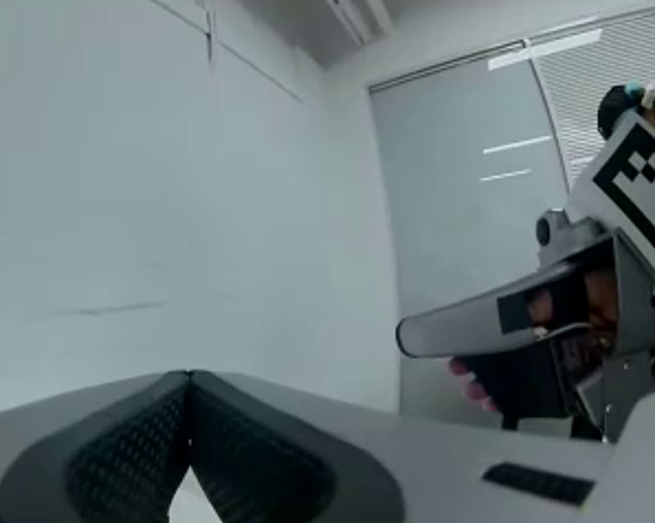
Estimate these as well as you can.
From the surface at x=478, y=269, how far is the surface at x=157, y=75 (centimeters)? ~187.5cm
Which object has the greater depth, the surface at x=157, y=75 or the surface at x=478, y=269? the surface at x=478, y=269
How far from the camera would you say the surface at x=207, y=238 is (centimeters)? ~101.6cm
